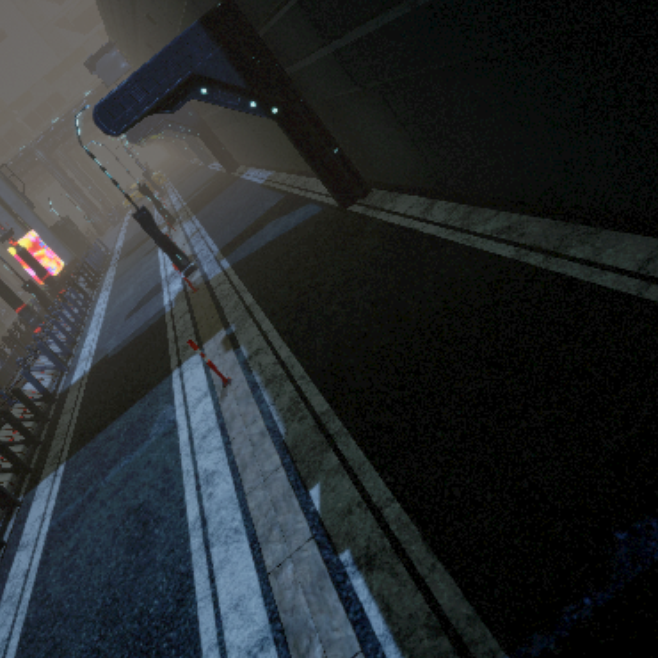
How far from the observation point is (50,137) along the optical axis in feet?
186

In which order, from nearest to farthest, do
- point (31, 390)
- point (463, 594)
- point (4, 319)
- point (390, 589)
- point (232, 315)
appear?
point (463, 594), point (390, 589), point (232, 315), point (31, 390), point (4, 319)

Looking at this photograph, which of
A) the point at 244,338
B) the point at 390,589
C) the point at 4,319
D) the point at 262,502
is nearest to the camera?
the point at 390,589

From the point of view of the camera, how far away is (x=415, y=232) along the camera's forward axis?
30.8 ft

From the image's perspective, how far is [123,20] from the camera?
25.6m

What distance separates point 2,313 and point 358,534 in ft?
191

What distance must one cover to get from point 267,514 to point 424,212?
5731 mm

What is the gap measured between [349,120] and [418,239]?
3.30 meters

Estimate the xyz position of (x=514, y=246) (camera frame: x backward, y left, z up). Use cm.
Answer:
(-735, -224, 105)

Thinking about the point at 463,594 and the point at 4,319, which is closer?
the point at 463,594

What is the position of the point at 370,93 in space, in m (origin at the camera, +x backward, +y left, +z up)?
(-9.10, -0.68, 3.84)

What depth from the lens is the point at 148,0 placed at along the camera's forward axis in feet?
59.3

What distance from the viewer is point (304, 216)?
14.1 meters

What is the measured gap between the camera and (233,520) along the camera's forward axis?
6.61m

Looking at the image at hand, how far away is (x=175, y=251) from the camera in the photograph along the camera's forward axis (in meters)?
16.4

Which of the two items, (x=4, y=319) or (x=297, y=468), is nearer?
(x=297, y=468)

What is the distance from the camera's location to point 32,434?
42.5 ft

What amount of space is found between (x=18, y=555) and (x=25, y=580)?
1.00 meters

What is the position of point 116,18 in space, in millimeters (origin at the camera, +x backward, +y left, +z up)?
(-26950, 11042, 16242)

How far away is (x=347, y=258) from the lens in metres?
10.3

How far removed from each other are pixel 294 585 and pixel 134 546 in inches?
120

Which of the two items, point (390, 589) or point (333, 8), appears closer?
point (390, 589)

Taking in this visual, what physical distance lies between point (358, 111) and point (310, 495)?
6931mm
